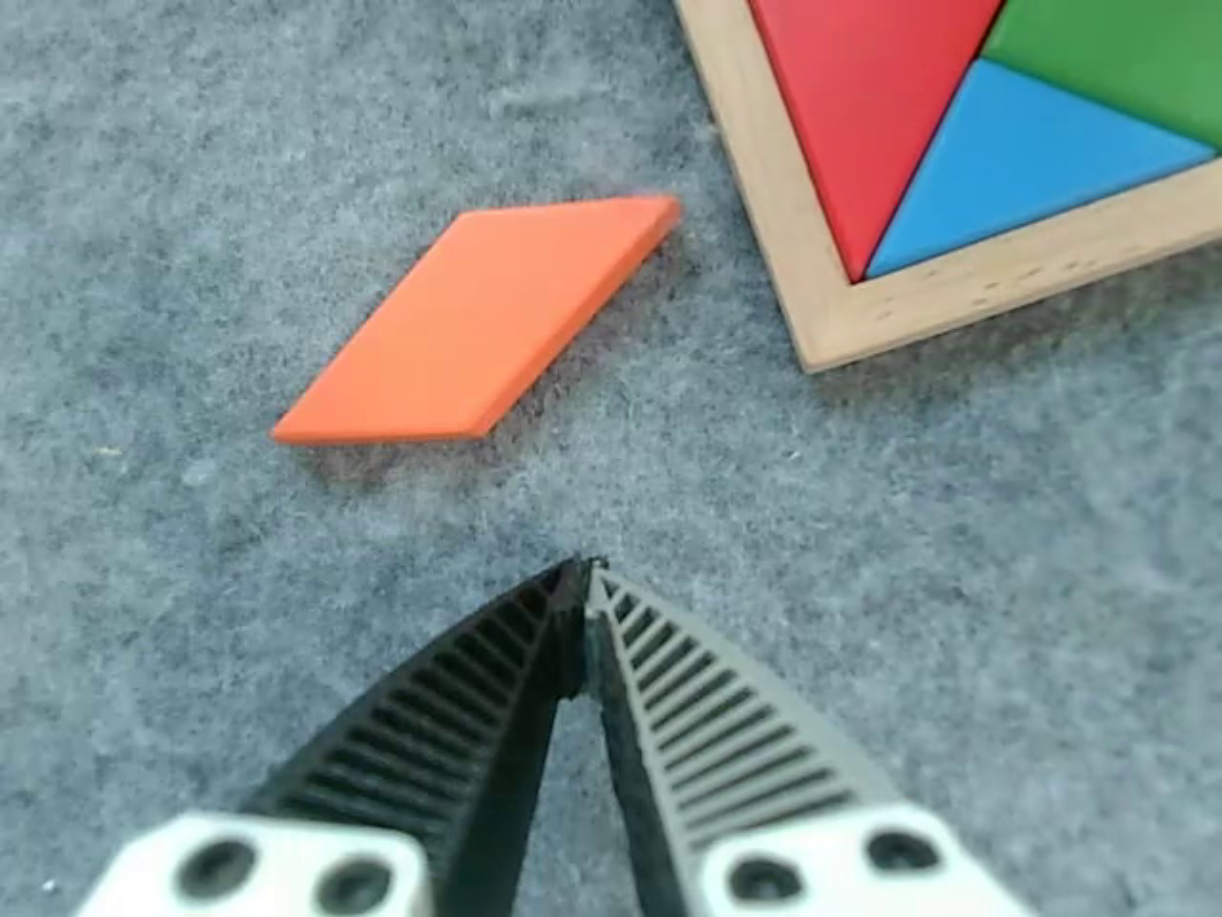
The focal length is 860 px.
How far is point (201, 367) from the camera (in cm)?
15.0
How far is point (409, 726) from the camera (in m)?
0.093
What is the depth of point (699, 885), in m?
0.071
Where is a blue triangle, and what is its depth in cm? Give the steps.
Location: (1024, 151)
Endpoints: (988, 62), (1041, 216)
Size in the image = sqrt((1041 - 988)**2 + (216 - 62)**2) = 163 px
Real size ~ 2.3 cm
Distance = focal length * real size / size in the image = 860 * 2.3 / 163 = 12.1 cm
